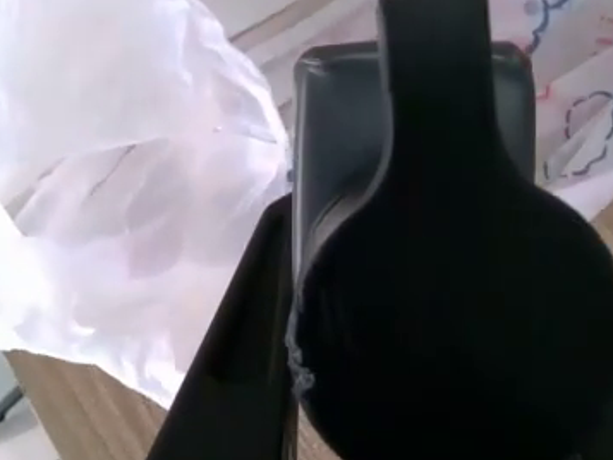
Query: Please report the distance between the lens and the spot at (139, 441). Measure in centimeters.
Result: 23.1 centimeters.
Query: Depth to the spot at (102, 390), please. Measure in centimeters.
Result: 23.9 centimeters.
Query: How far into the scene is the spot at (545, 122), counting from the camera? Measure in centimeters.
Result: 23.0 centimeters.
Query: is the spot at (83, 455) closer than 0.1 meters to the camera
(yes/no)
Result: No.
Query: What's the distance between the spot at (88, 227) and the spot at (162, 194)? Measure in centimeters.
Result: 2.3 centimeters.
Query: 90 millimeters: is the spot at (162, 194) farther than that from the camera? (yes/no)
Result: Yes.
